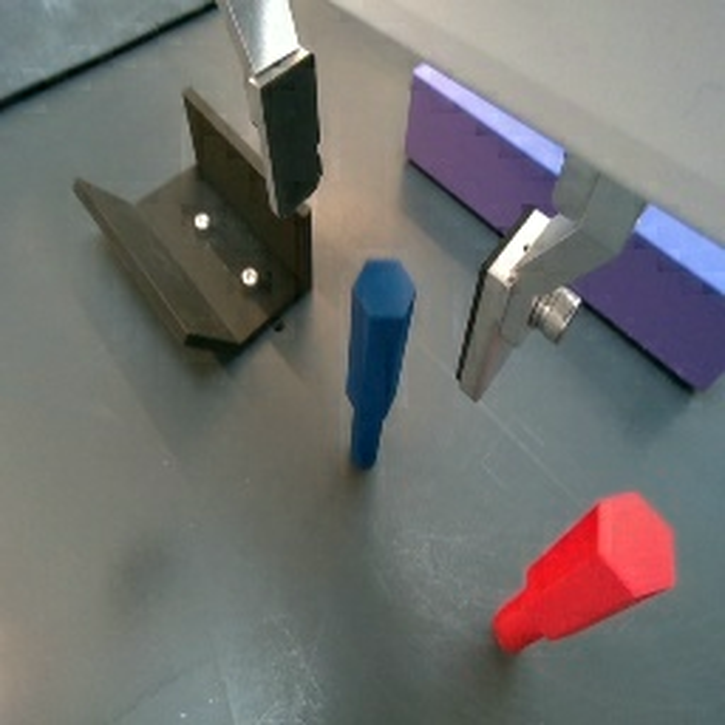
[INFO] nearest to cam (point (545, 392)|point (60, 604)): Point (60, 604)
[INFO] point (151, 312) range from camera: 0.271 m
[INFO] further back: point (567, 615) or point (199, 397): Point (199, 397)
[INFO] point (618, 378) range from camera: 0.266 m
